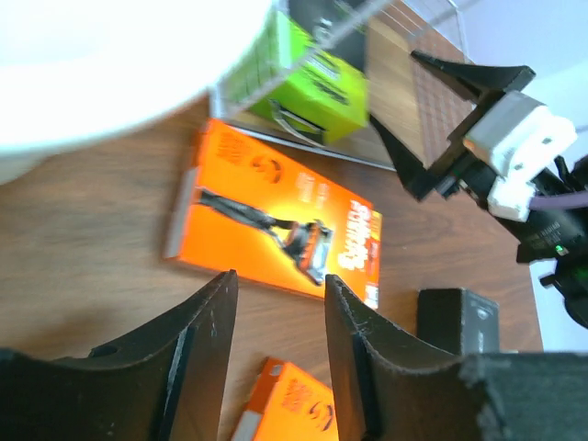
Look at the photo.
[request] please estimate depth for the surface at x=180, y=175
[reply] 241 mm
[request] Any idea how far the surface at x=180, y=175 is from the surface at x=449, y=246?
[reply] 386 mm
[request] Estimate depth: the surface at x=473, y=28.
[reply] 600 mm
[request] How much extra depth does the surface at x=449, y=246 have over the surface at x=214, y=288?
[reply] 371 mm
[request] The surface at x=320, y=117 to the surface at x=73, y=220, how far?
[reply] 177 mm
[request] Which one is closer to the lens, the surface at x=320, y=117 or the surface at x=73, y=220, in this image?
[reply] The surface at x=73, y=220
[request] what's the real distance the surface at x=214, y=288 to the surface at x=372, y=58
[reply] 383 mm
